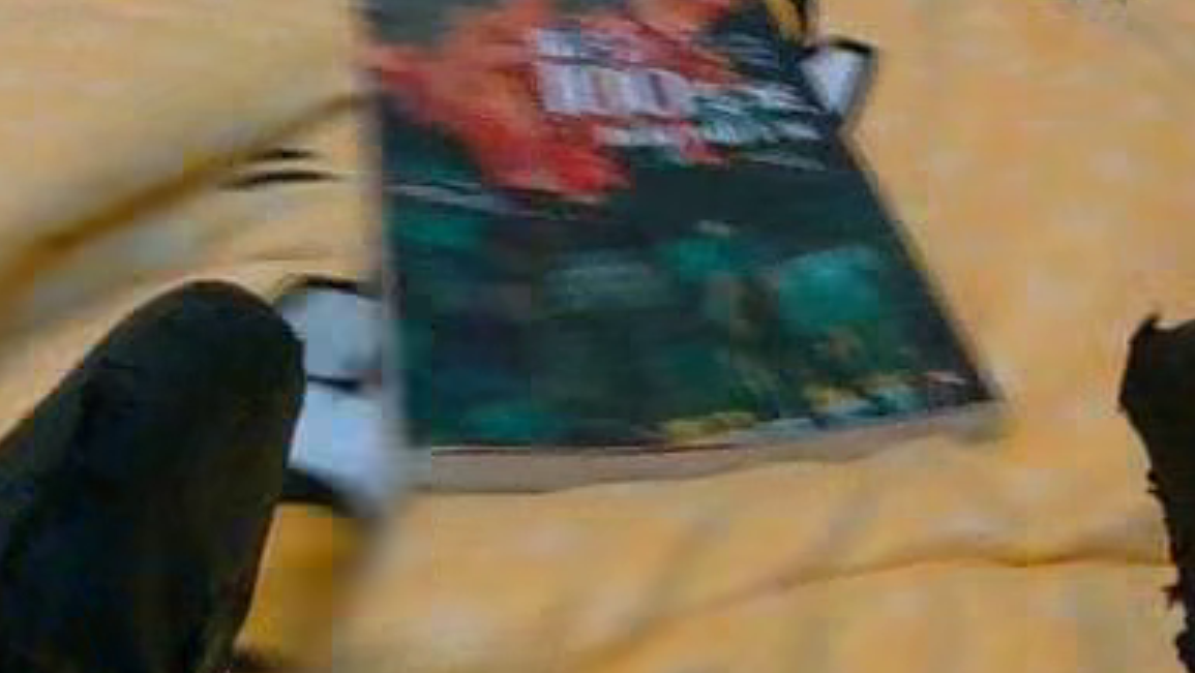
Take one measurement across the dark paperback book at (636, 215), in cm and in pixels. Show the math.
Real span ≈ 13.0 cm
Opposite edges: (379, 229), (884, 202)
Span in pixels = √((884 − 379)² + (229 − 202)²) = 506 px
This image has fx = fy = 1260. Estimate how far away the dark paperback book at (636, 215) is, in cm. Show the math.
Depth = focal length × real span ÷ span in pixels = 1260 × 13.0 ÷ 506 = 32.4 cm
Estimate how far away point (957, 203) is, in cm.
32.9
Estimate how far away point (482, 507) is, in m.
0.23
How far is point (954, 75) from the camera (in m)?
0.38
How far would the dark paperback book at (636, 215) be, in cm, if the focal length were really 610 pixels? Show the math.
Depth = focal length × real span ÷ span in pixels = 610 × 13.0 ÷ 506 = 15.7 cm
